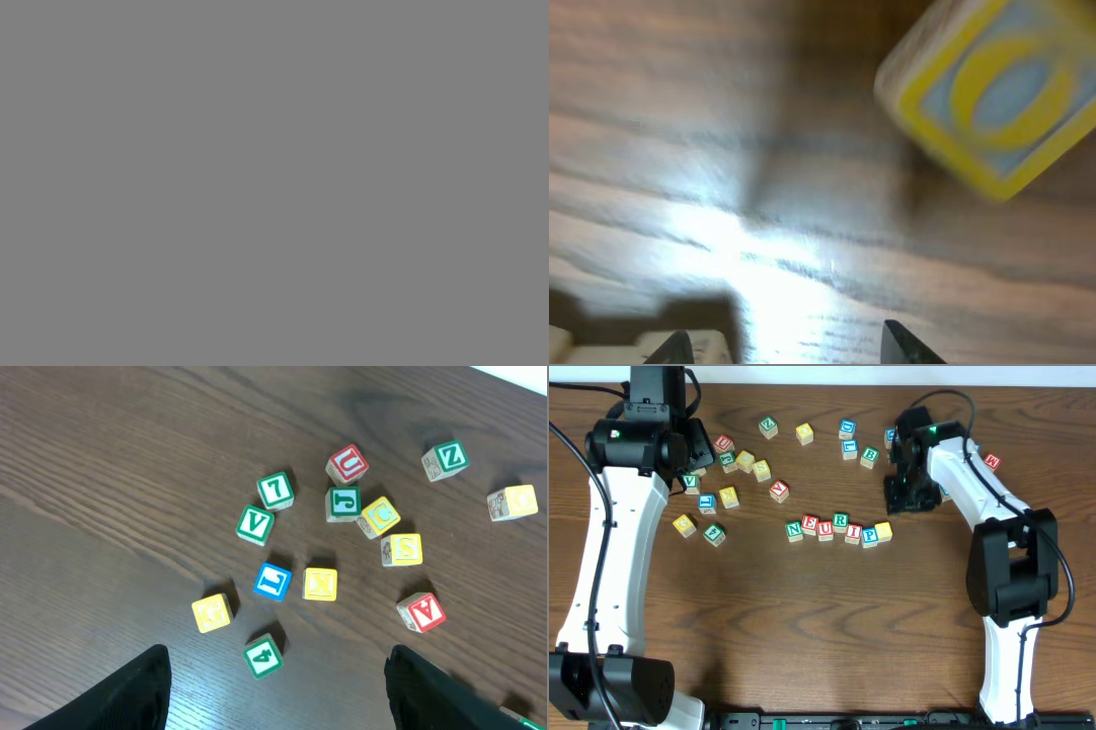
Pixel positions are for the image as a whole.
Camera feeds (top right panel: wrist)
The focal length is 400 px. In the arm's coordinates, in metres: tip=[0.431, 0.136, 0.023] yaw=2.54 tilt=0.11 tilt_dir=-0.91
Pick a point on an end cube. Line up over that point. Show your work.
End cube: pixel (721, 363)
Going straight down, the gripper lands at: (787, 284)
Gap right in the picture ≈ -0.020 m
Gap up in the picture ≈ -0.027 m
Picture right, in the arm's axes = (cos(yaw), sin(yaw)) = (cos(2.54), sin(2.54)) = (-0.824, 0.566)
Picture up, in the arm's axes = (-sin(yaw), cos(yaw)) = (-0.566, -0.824)
Move = gap right * picture right + gap up * picture up = -0.020 * (-0.824, 0.566) + (-0.027) * (-0.566, -0.824) = (0.032, 0.011) m
Target = tip + move = (0.431, 0.136) + (0.032, 0.011) = (0.463, 0.147) m
Distance to move = sqrt(0.032^2 + 0.011^2) = 0.034 m
Lined up already (within 0.02 m)? 0.034 >= 0.02, so no
